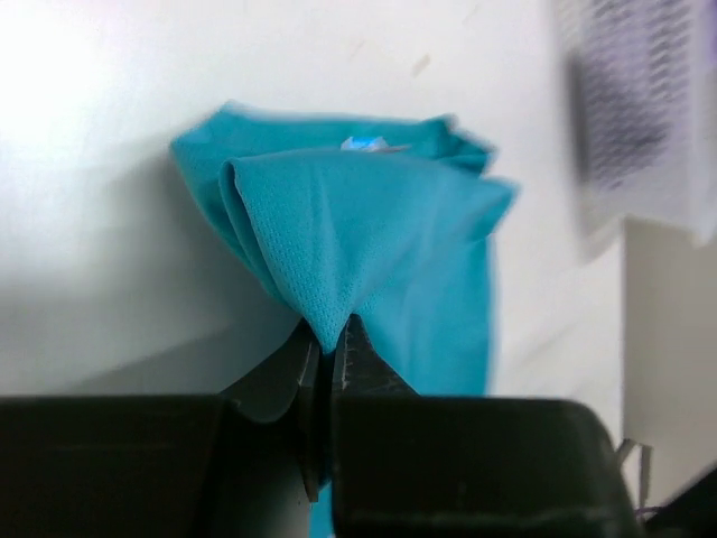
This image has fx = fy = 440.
[request] For the log: distance between point 522,120 and point 101,152? Measure in inches.
[reply] 13 in
[request] Where along the depth axis is point 522,120, counting from the camera? Measure in inches.
[reply] 14 in
[request] For this image, determine the depth of point 68,364. Measure in inches.
[reply] 6 in
[request] Can you tell how far point 26,37 is from the camera? Measure in inches.
[reply] 6 in
[request] What distance separates point 580,89 from the camera? Measure in inches.
[reply] 16 in
